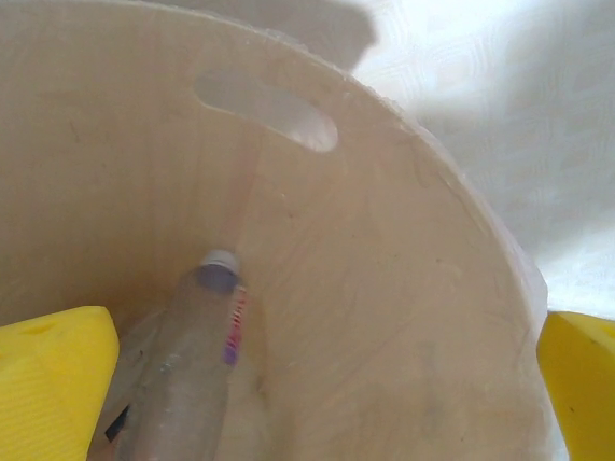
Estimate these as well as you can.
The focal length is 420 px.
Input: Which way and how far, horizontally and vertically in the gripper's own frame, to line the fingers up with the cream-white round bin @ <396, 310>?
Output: Right 3.9 cm; down 10.1 cm
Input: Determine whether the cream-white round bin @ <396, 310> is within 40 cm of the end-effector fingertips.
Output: Yes
